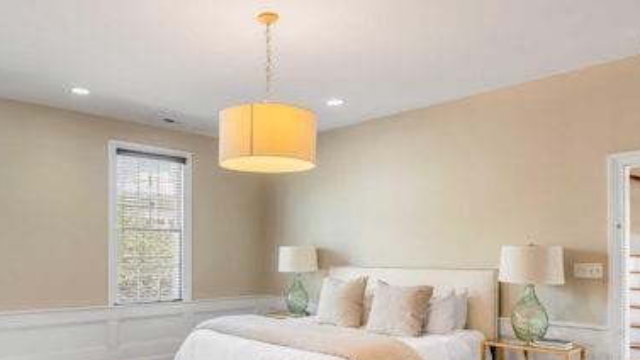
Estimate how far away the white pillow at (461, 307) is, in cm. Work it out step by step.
Edge pixels: (462, 289), (460, 329)
Actual size ≈ 34.1 cm
Apparent size = √((462 - 460)² + (329 - 289)²) = 40 px
Focal length ≈ 500 px
Distance = focal length · actual size / apparent size = 500 · 34.1 / 40 = 426.2 cm
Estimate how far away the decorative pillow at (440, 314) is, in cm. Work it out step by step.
Edge pixels: (440, 291), (440, 334)
Actual size ≈ 36.0 cm
Apparent size = 334 - 291 = 43 px
Distance = focal length · actual size / apparent size = 500 · 36.0 / 43 = 418.6 cm
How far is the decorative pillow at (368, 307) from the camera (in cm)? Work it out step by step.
Edge pixels: (370, 287), (363, 326)
Actual size ≈ 37.5 cm
Apparent size = √((370 - 363)² + (326 - 287)²) = 40 px
Distance = focal length · actual size / apparent size = 500 · 37.5 / 40 = 468.8 cm
